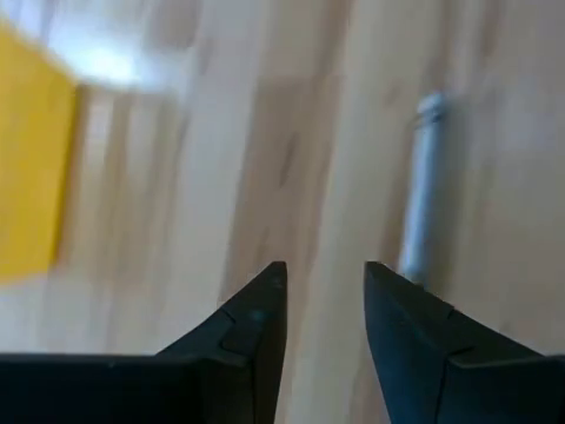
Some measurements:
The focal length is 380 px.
What depth would a depth sensor at the camera report for the grey crayon near 421,177, in metres? A rough figure will do. Reply in plain English. -> The grey crayon near 421,177 lies at roughly 0.14 metres from the camera.
Give an estimate of the distance between the grey crayon near 421,177 and point 284,216. [metres] A rough figure will do. Reply in plain English. -> As the crow flies, the grey crayon near 421,177 to point 284,216 is 0.06 metres.
Depth-wise, which is further back, point 318,97 or point 13,139? Reply in plain English. -> Ranking point 318,97 and point 13,139 by depth, the farther comes out as point 13,139.
Estimate how far from the lens point 284,216 is. [metres] A rough figure will do. Reply in plain English. -> From the viewpoint of this photo, point 284,216 is 0.17 metres away.
At what distance from the camera does point 34,34 appear, in metres? A rough figure will do. Reply in plain English. -> The depth at point 34,34 is 0.28 metres.
